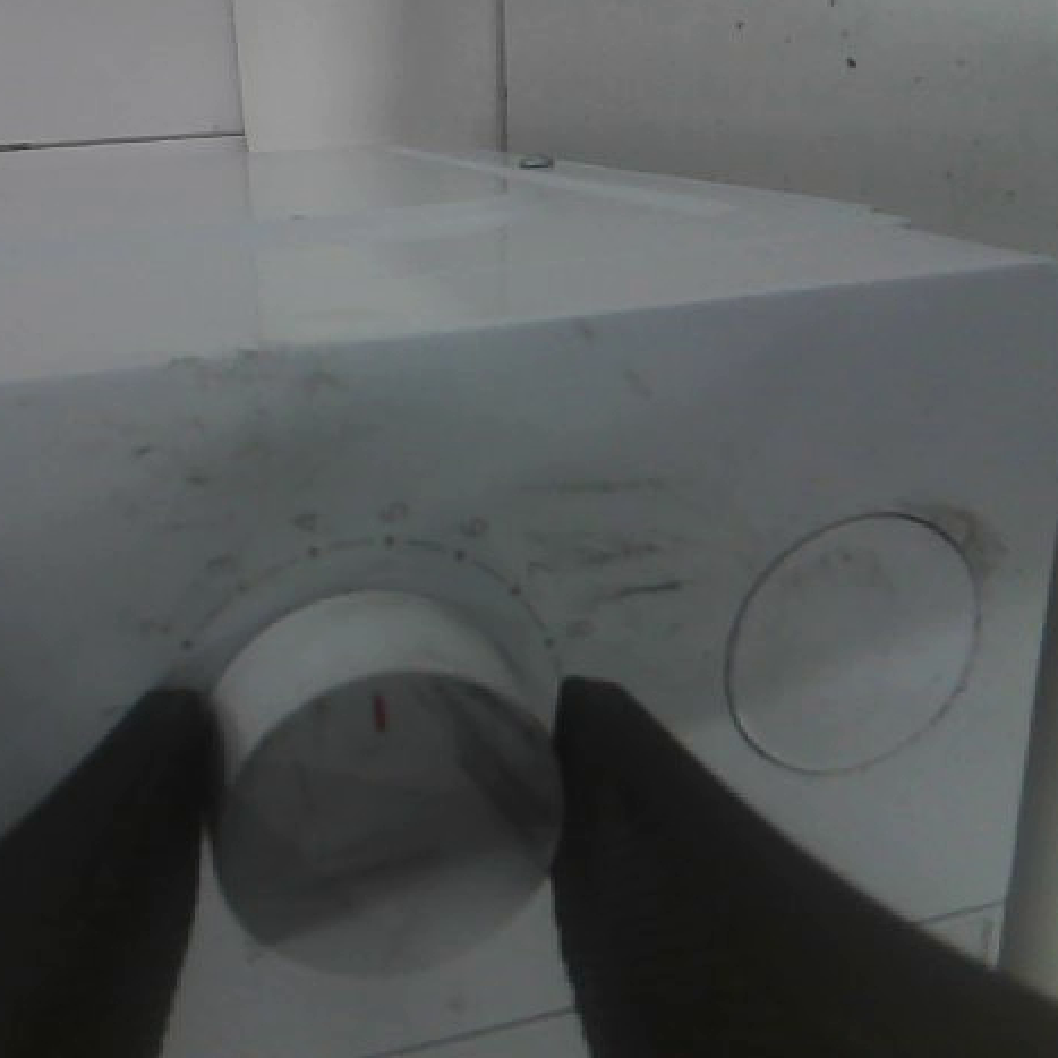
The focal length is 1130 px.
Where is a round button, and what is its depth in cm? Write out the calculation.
Location: (850, 642)
Opposite edges: (751, 744), (953, 542)
Size in the image = sqrt((953 - 751)**2 + (744 - 542)**2) = 286 px
Real size ~ 3.5 cm
Distance = focal length * real size / size in the image = 1130 * 3.5 / 286 = 13.8 cm
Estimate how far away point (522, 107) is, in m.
0.36
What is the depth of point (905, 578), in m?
0.14
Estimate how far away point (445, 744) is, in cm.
11.3
